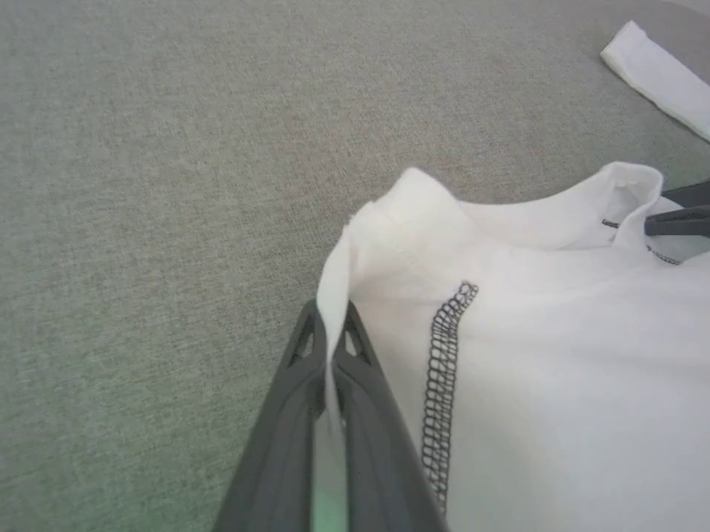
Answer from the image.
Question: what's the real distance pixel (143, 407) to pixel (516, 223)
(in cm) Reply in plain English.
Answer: About 16.1 cm.

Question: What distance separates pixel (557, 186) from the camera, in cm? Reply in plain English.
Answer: The camera is 19.2 cm from pixel (557, 186).

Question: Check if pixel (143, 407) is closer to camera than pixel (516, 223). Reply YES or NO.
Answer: YES

